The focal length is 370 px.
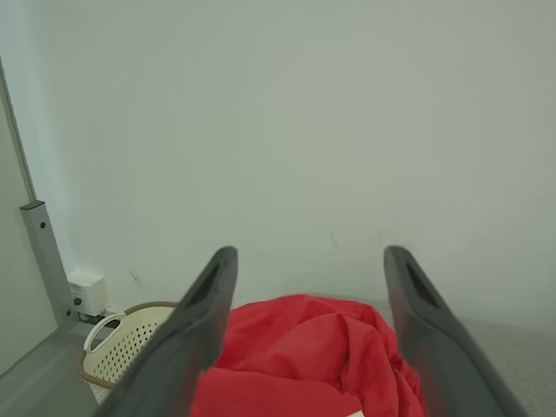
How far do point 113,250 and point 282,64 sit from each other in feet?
1.762

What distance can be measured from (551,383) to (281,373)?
0.274 metres

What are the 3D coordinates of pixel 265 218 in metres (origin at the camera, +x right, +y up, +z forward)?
(-0.023, -0.017, 0.658)

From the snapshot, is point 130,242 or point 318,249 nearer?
point 318,249

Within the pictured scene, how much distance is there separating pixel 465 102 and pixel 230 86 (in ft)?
1.180

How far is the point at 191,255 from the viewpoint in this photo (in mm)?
743

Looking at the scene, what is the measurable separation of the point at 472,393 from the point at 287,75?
571 millimetres

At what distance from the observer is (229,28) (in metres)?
0.592

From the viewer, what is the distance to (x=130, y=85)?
68.8cm

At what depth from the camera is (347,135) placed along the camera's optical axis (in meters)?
0.567

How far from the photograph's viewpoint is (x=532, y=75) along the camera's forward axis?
457mm

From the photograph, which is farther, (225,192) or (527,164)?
(225,192)

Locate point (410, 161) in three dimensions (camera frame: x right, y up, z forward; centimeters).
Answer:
(19.6, 7.1, 54.1)

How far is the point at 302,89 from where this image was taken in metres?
0.574

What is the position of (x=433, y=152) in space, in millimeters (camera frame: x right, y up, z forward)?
(224, 81, 525)

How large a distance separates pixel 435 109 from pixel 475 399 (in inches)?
20.47

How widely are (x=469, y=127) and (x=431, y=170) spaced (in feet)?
0.248

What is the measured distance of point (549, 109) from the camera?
458 mm

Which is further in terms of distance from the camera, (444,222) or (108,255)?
(108,255)

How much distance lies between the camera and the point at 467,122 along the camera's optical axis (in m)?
0.499

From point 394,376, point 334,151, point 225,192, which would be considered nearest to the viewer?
point 394,376

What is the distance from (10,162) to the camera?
70.2cm

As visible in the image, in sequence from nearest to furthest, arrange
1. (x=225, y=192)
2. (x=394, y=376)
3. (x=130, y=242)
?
(x=394, y=376), (x=225, y=192), (x=130, y=242)
